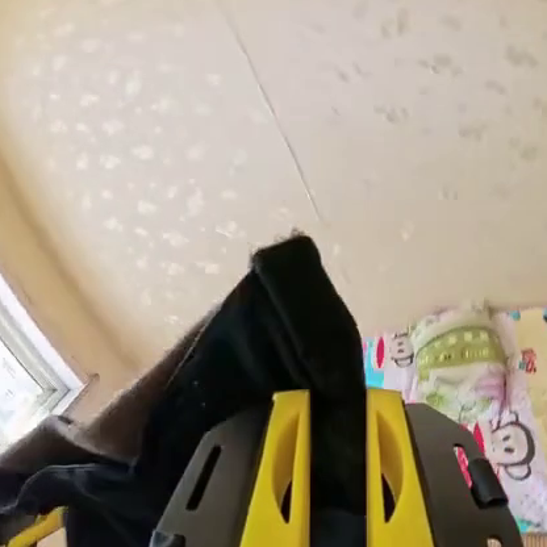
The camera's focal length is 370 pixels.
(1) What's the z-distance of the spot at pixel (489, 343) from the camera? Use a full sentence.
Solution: The spot at pixel (489, 343) sits 946 millimeters from the camera.
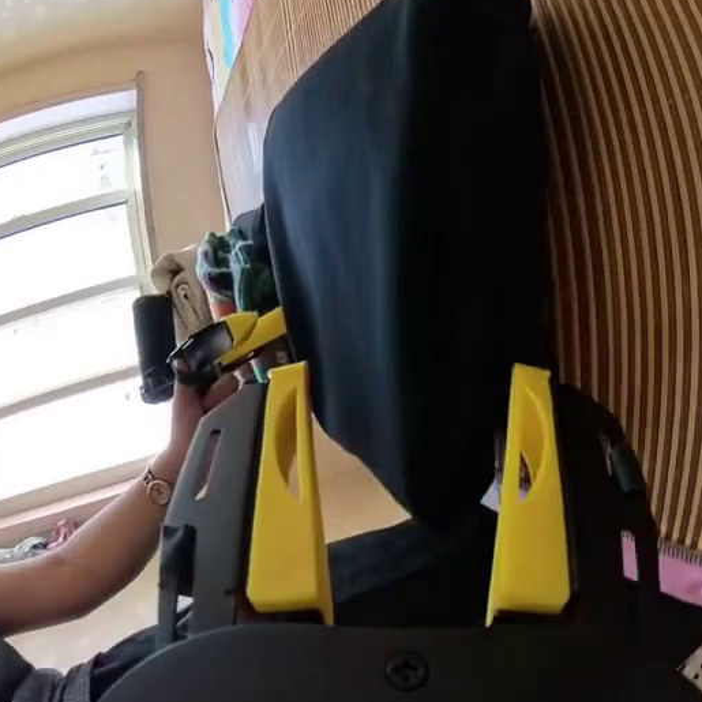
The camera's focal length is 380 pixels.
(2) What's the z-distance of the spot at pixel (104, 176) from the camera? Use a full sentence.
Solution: The spot at pixel (104, 176) sits 1606 millimeters from the camera.
